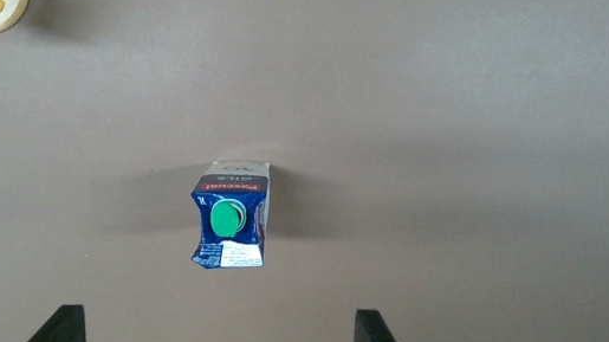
The green cap at (228, 212): nearer than 15 inches to the end effector's fingertips?
Answer: Yes
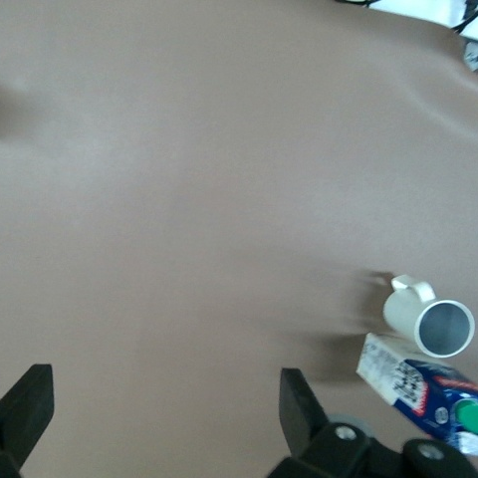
The green cap at (474, 417): nearer than 30 inches to the end effector's fingertips?
Answer: Yes
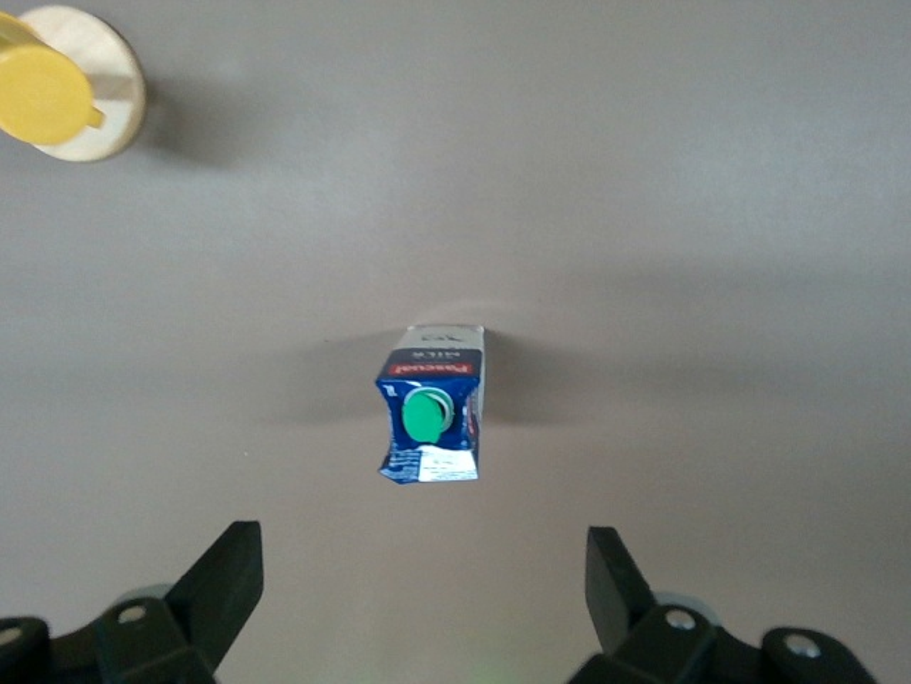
The green cap at (429, 406): nearer than 4 inches to the end effector's fingertips?
Answer: No
